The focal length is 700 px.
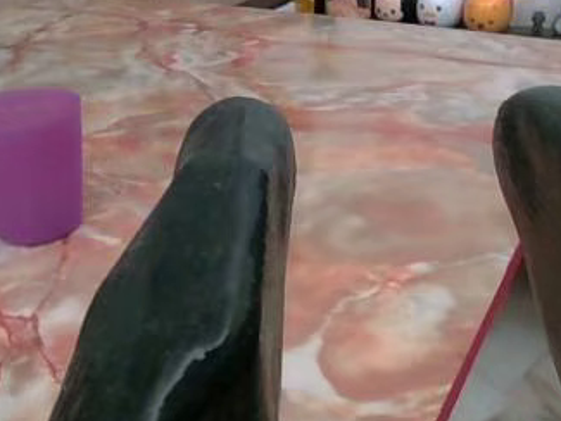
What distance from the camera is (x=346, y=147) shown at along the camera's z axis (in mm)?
560

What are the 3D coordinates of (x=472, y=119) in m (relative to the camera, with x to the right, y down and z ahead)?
(0.172, -0.082, 0.610)

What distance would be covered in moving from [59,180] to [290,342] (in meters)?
0.175

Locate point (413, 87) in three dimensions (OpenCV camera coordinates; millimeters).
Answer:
(135, -127, 694)

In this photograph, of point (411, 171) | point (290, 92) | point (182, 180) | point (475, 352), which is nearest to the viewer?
point (182, 180)

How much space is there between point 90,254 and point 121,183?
0.097 metres

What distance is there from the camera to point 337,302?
14.88 inches

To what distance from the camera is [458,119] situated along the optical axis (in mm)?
611

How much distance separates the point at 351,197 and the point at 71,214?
0.611 feet

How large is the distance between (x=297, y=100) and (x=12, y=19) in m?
0.579

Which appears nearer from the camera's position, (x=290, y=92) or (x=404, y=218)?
(x=404, y=218)

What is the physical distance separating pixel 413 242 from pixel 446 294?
0.055 metres

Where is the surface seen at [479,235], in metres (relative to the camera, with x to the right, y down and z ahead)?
(0.125, 0.015, 0.435)

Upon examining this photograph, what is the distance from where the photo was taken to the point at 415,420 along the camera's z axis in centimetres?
30.5

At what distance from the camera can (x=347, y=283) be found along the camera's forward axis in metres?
0.392

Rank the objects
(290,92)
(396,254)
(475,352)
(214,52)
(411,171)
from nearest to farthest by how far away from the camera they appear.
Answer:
(475,352)
(396,254)
(411,171)
(290,92)
(214,52)

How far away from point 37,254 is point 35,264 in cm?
1.1

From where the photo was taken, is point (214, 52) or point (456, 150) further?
point (214, 52)

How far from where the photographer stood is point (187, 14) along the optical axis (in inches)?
39.90

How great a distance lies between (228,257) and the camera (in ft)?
0.212

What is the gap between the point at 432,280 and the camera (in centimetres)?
39.3

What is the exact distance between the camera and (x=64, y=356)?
34.5cm

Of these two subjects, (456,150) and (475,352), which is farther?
(456,150)
